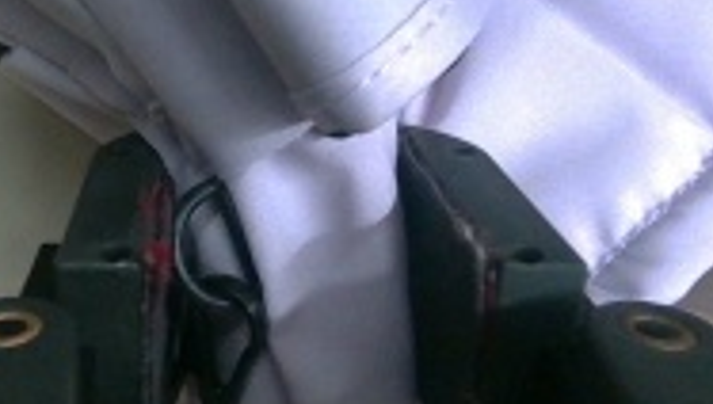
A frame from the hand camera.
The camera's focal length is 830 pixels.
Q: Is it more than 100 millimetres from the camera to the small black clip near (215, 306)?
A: Nope
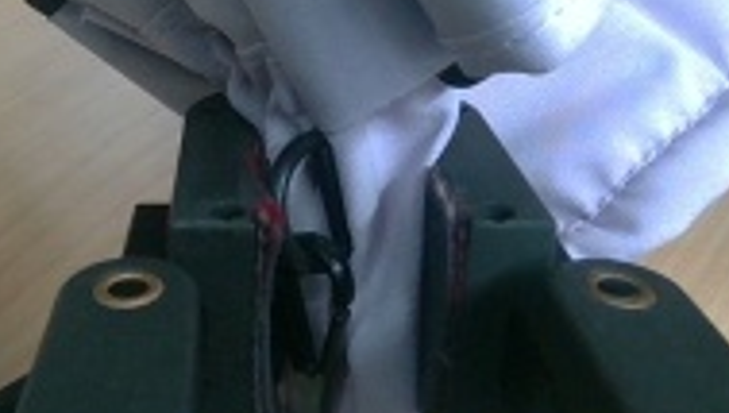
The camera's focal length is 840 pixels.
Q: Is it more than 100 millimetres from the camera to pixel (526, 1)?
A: Nope
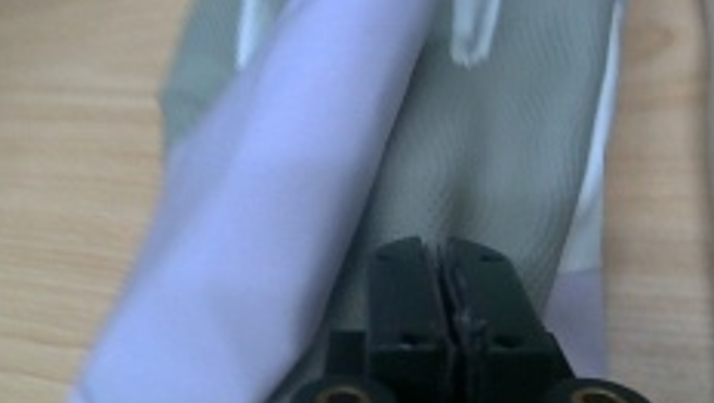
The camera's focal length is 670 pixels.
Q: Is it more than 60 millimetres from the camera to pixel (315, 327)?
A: Yep
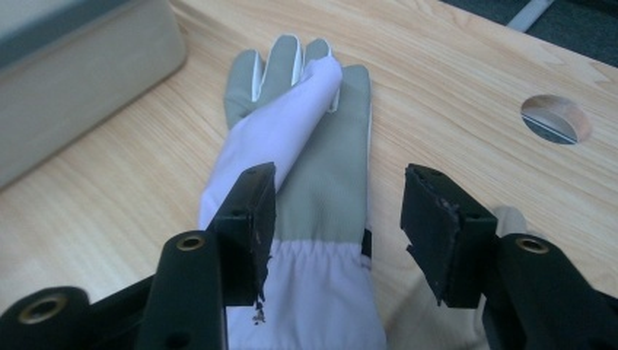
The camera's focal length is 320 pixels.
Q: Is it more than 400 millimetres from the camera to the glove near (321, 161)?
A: Nope
